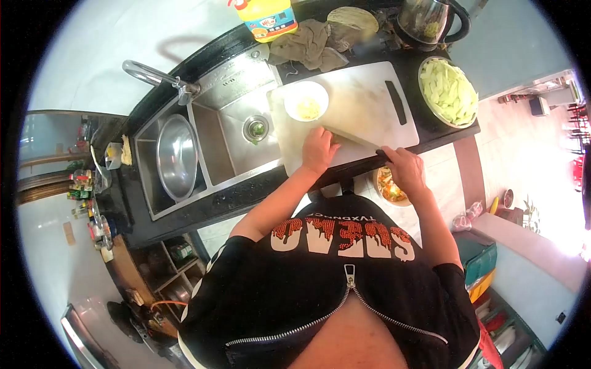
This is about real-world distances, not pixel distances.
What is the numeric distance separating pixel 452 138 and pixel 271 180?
59.2 centimetres

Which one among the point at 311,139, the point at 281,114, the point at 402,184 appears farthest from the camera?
the point at 281,114

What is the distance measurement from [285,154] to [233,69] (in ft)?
1.245

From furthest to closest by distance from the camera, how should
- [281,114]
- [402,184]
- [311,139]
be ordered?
[281,114] > [311,139] > [402,184]

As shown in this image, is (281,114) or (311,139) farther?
(281,114)

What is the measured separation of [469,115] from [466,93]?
6.7 cm

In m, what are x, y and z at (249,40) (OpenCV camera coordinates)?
(-0.199, -0.506, 0.489)

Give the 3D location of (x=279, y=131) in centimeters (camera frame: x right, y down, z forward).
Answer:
(-8.0, -15.6, 52.2)

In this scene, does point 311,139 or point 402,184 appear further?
point 311,139

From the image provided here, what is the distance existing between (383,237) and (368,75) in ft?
1.510

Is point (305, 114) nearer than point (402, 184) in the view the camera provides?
No

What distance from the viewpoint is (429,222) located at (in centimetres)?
33.7

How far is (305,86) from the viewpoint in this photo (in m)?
0.456

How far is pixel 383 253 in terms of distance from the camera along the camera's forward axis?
23.1cm

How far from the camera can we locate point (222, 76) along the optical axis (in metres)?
0.539

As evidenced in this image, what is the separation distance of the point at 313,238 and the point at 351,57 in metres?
0.547

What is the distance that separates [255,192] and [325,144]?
0.857 ft

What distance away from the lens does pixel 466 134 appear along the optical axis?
1.471 feet

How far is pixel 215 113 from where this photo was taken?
73.0 cm

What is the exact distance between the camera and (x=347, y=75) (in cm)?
47.8

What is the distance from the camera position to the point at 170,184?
28.24 inches

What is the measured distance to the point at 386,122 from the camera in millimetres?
478

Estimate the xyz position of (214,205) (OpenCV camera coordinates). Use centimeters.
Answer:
(-31.8, 6.4, 59.3)
